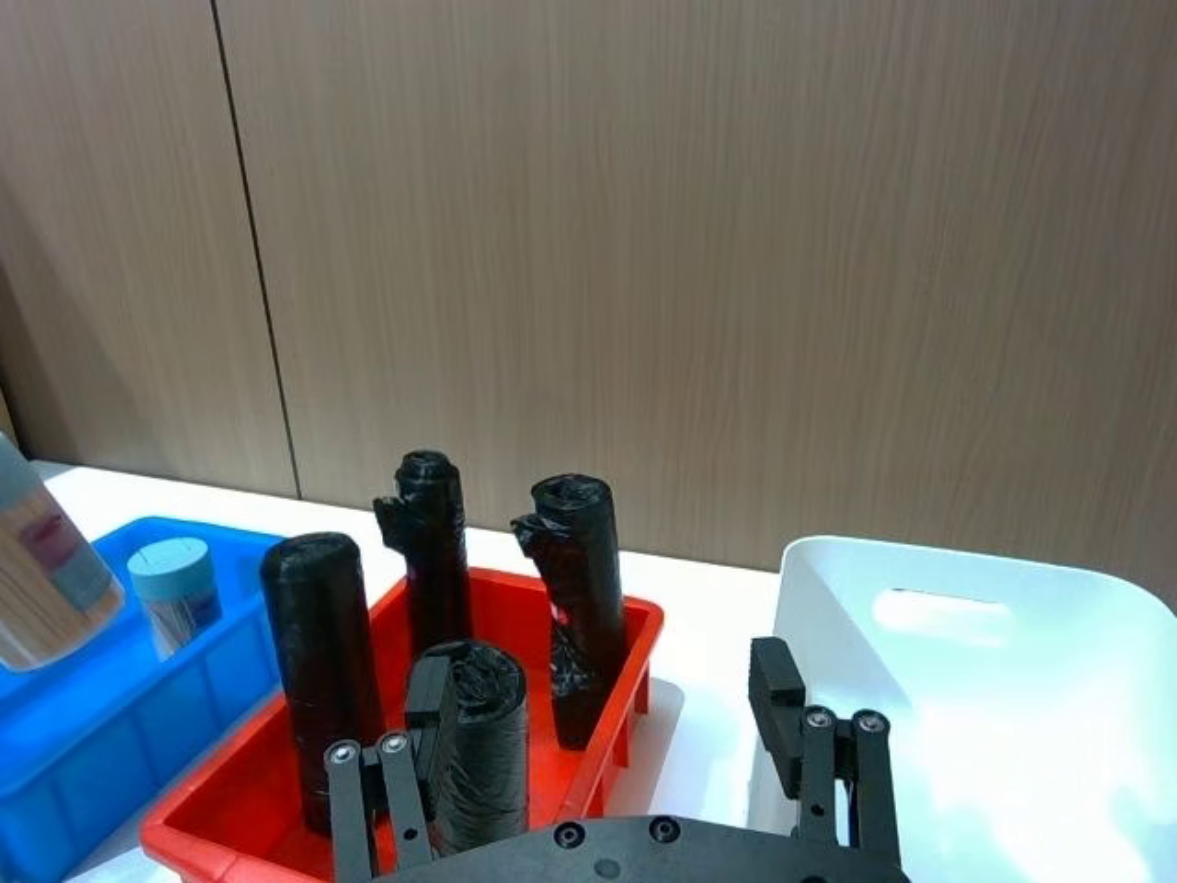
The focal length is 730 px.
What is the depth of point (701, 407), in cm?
59.6
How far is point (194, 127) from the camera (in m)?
0.637
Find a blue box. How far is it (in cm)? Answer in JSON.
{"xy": [100, 727], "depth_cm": 36.0}
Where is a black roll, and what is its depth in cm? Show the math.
Pixel: (313, 574)
Edges: (284, 689), (374, 674)
Size in pixels = sqrt((374 - 284)^2 + (689 - 674)^2) = 91 px
Real size: about 4.2 cm
Depth = focal length * real size / size in pixels = 730 * 4.2 / 91 = 33.7 cm
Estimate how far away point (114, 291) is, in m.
0.729
